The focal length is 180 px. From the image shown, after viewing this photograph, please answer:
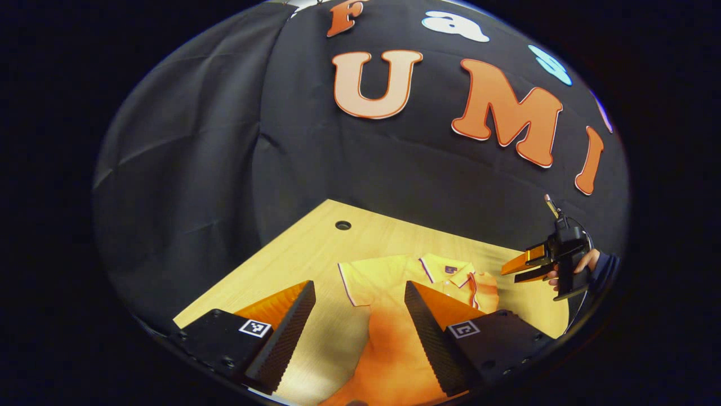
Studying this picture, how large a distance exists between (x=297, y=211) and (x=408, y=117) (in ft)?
1.965

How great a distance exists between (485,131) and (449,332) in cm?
56.5

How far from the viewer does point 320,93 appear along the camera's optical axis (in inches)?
20.98

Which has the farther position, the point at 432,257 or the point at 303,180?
the point at 303,180

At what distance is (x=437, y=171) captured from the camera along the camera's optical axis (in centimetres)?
54.1

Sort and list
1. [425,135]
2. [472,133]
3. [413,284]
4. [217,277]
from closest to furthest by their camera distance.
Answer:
[413,284]
[472,133]
[425,135]
[217,277]

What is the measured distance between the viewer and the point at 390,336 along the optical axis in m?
0.251

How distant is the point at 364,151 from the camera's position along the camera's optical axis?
602 millimetres

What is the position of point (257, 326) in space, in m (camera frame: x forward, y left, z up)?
(0.065, 0.056, -0.073)

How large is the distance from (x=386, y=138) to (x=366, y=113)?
0.115m

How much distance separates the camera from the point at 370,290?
0.361 meters

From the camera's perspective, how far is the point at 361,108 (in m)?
0.515

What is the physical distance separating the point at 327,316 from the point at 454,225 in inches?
21.05

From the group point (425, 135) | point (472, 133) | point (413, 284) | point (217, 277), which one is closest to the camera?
point (413, 284)

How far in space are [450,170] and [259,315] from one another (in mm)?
603

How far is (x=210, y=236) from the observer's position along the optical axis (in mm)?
558

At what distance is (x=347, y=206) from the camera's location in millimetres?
731

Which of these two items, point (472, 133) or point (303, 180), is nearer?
point (472, 133)

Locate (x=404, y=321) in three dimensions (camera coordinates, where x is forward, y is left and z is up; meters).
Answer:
(0.284, -0.086, -0.257)

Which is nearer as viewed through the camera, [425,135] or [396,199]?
[425,135]

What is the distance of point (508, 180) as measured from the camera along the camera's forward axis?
1.389 ft

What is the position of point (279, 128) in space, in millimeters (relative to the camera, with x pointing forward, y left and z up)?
(603, 323, 356)

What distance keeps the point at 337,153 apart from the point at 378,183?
0.199 metres
